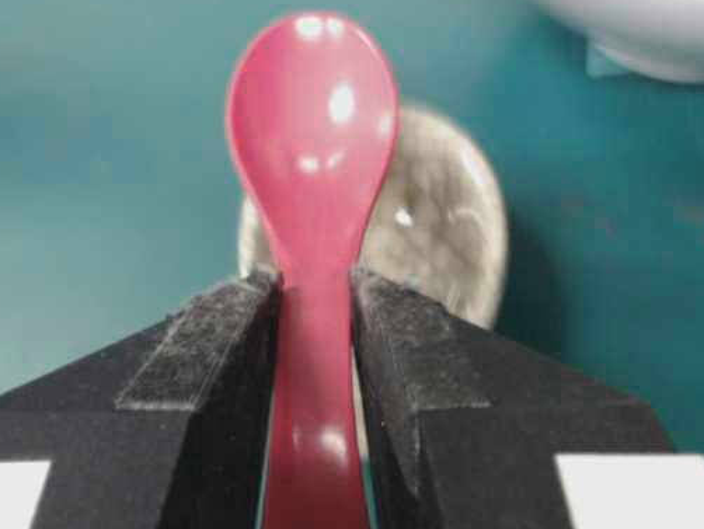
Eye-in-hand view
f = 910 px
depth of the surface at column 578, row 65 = 10.7 in
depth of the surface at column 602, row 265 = 9.3 in
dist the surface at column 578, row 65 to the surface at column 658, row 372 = 4.0 in
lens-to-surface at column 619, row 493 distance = 3.2 in
